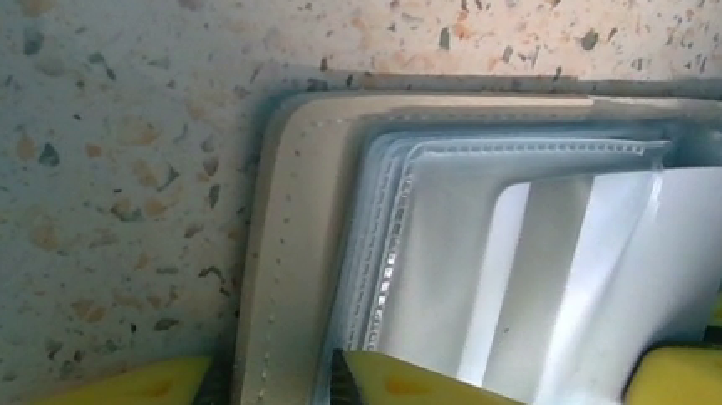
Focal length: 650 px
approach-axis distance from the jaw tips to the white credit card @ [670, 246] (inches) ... 1.1
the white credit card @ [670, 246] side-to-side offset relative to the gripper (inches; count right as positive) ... 2.7
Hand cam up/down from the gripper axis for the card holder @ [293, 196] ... up
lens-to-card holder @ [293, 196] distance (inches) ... 3.3
